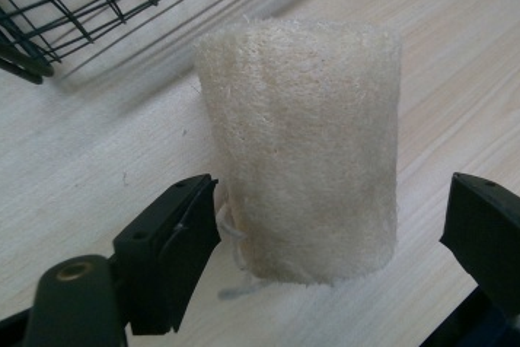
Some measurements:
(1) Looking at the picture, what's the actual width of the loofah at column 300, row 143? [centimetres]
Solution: 5.3 centimetres.
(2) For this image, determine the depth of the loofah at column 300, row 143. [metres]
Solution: 0.082 metres.
